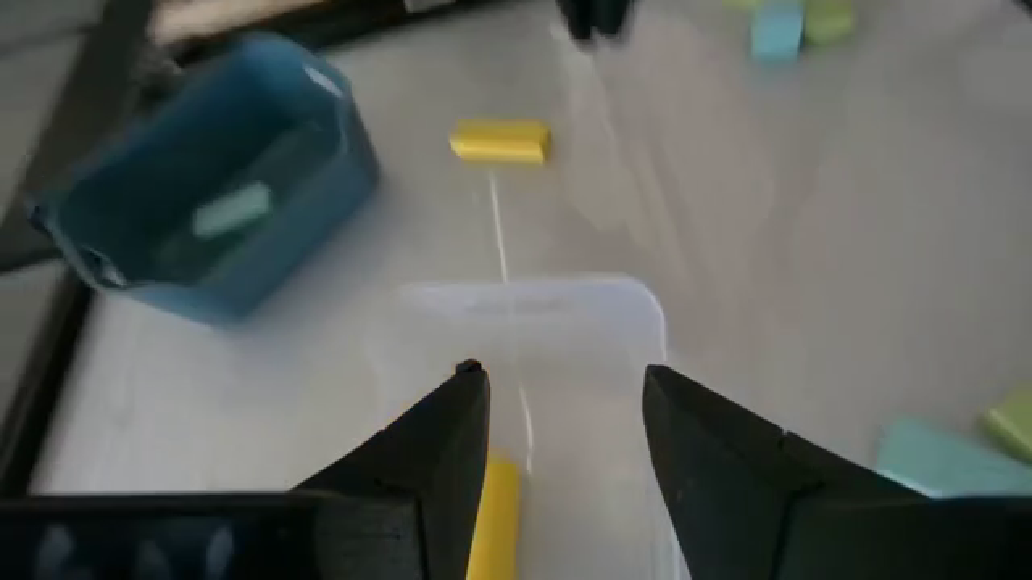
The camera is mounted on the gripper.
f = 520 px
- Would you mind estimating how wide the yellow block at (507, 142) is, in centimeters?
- 3.1 cm
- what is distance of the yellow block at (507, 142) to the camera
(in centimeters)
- 38.4 cm
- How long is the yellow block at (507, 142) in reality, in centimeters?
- 7.7 cm
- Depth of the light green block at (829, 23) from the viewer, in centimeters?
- 37.7 cm
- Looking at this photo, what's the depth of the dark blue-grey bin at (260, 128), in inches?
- 17.2 in
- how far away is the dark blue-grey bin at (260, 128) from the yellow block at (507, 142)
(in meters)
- 0.217 m
